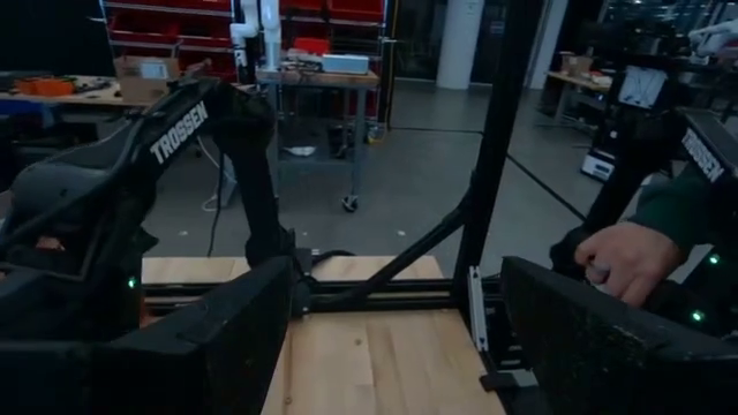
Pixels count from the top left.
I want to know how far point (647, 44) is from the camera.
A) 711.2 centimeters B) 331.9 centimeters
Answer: B)
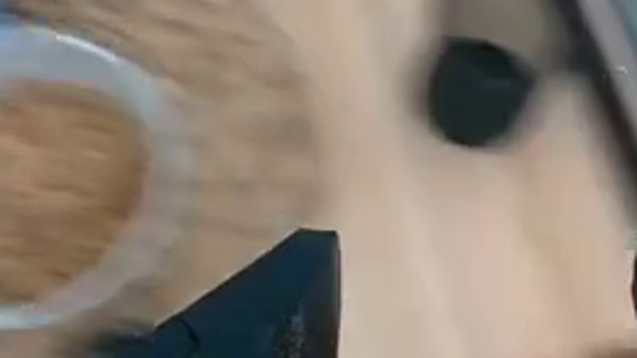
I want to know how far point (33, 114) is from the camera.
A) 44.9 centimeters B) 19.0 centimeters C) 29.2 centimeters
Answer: A)
